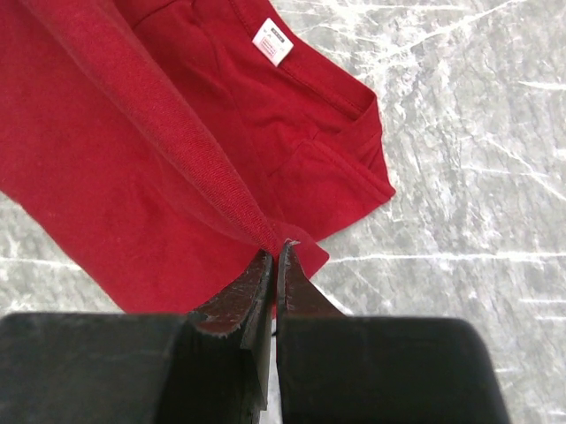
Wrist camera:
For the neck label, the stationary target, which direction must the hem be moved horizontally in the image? right
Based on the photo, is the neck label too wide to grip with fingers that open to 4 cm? no
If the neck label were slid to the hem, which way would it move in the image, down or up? down
